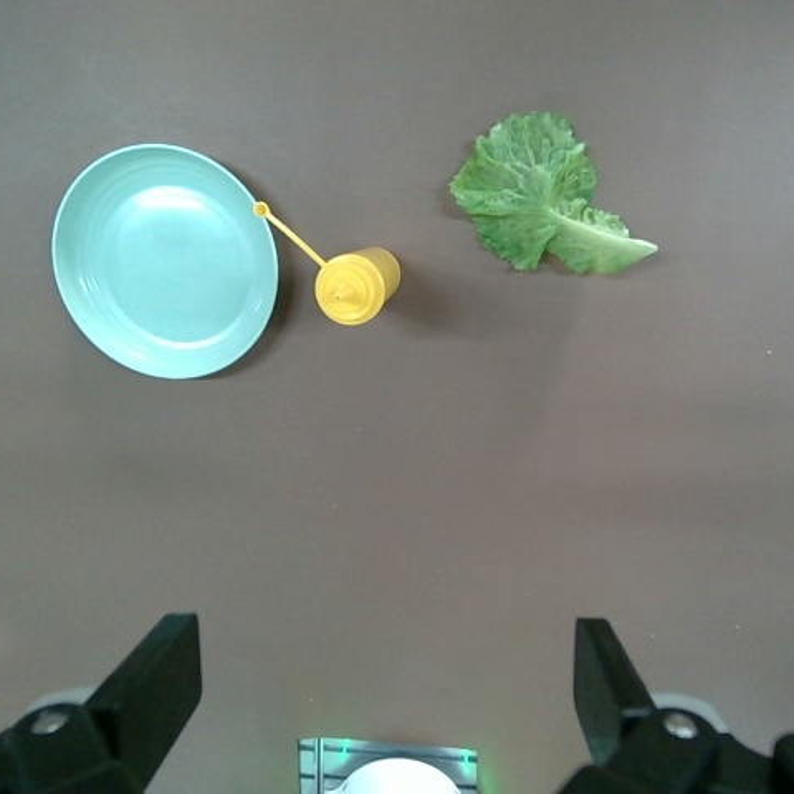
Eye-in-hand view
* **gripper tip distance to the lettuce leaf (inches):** 17.4
